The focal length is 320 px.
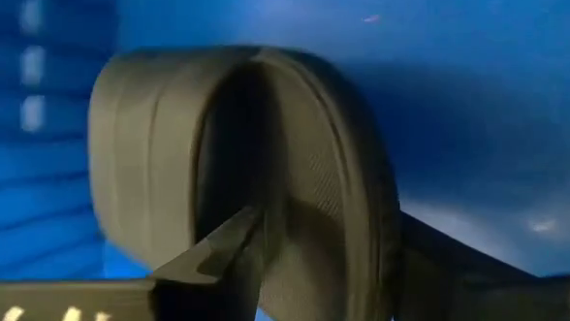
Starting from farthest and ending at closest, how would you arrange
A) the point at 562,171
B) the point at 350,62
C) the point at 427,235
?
the point at 350,62
the point at 562,171
the point at 427,235

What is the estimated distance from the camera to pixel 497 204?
152 millimetres

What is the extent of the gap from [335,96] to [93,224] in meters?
0.264

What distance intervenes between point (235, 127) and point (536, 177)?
140 mm

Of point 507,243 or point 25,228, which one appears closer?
point 507,243

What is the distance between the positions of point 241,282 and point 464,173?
13.4 centimetres

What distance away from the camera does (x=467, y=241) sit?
0.524 ft

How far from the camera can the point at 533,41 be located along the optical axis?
0.450 feet

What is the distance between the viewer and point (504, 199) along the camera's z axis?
150 mm

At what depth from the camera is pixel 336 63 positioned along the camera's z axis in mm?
179

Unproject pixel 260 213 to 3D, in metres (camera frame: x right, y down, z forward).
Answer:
(-0.007, 0.016, 0.093)

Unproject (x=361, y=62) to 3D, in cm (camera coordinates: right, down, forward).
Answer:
(4.2, -5.4, 17.3)

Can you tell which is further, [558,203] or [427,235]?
[558,203]

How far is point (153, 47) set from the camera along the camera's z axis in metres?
0.242

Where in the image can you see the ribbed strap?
[141, 149]

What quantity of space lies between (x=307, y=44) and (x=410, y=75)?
6.2cm

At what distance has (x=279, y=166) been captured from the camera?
0.106 m

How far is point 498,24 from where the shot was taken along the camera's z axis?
14.2 centimetres
